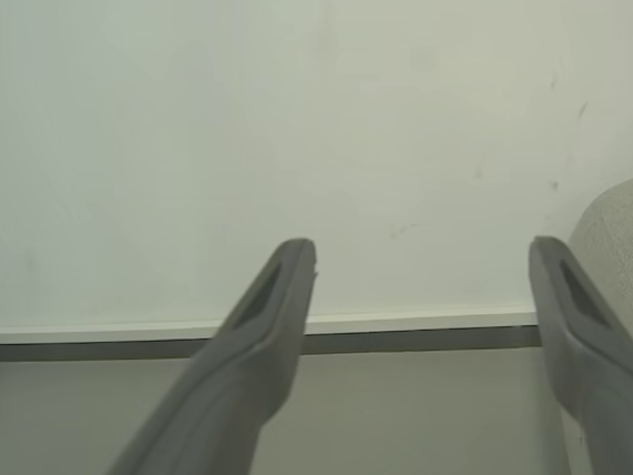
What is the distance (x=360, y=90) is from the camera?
611 millimetres

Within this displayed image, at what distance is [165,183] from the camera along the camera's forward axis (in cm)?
74.8

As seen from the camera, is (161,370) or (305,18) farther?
(161,370)

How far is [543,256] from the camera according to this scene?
94 millimetres

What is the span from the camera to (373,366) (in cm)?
78.2

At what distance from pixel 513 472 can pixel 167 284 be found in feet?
1.765

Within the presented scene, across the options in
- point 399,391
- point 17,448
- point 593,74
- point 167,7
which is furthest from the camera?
point 17,448

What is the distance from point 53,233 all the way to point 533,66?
682 millimetres

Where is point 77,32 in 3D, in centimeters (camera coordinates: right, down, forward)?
(-26.4, -23.1, 67.6)

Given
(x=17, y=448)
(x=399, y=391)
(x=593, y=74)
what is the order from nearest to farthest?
(x=593, y=74), (x=399, y=391), (x=17, y=448)

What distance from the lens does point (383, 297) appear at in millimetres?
748

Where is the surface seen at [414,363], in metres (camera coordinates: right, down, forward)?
(0.139, 0.181, 0.765)

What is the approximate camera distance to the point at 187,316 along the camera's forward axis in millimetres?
859

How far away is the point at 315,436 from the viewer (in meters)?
0.711

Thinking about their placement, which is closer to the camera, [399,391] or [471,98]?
[471,98]

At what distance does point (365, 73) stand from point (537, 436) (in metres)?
0.469

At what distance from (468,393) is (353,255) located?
0.240 meters

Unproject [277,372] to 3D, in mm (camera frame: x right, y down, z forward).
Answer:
(-6, 22, 90)

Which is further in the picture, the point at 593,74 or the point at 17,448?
the point at 17,448

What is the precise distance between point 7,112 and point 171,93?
0.225 metres

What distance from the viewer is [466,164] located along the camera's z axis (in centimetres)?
61.8

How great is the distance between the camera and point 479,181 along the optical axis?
2.042 ft

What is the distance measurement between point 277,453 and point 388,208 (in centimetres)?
34.1
